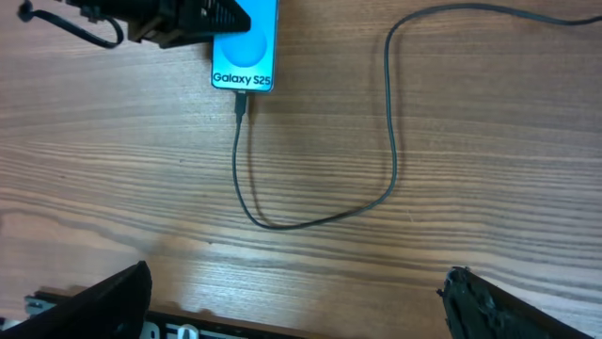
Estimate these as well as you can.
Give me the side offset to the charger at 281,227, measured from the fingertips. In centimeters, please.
From here, 2.1cm to the left.
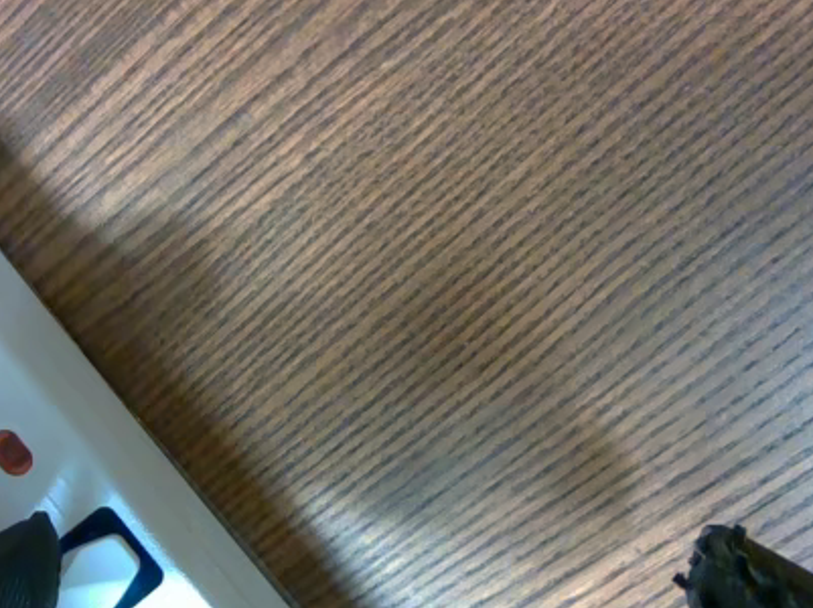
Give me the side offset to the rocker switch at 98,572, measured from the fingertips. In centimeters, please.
From here, 4.3cm to the left.
